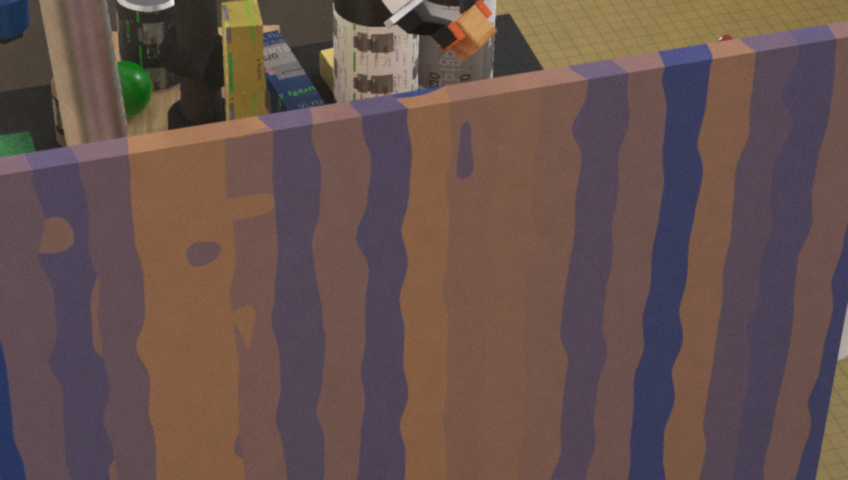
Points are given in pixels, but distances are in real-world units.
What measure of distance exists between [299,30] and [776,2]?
52.20 inches

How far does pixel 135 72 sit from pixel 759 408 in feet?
2.670

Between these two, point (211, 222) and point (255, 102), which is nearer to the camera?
point (211, 222)

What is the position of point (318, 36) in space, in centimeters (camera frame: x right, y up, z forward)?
(-13.2, 25.5, 278.5)

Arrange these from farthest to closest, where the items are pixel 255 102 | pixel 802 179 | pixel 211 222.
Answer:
pixel 255 102, pixel 802 179, pixel 211 222

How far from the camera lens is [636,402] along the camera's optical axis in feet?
5.970

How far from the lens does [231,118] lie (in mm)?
2206

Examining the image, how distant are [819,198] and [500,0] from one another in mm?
2134

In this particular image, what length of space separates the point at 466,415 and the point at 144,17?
76.0 centimetres

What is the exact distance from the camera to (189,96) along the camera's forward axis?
2288mm

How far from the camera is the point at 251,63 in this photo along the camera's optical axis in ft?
7.117

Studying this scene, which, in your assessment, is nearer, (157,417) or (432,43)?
(157,417)

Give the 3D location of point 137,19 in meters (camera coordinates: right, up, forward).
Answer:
(-0.303, 0.233, 2.346)

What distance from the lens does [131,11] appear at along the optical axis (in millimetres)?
2343

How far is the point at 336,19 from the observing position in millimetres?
2261

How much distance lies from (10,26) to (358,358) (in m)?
0.466

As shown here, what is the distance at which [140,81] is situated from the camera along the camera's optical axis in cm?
233.6

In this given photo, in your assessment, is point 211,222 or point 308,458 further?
point 308,458

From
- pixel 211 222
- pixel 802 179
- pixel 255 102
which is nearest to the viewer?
pixel 211 222

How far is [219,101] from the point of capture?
2.304m

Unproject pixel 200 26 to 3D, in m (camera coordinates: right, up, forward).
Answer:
(-0.224, 0.214, 2.231)

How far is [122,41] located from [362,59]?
0.942ft

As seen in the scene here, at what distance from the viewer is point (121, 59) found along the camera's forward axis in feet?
7.877
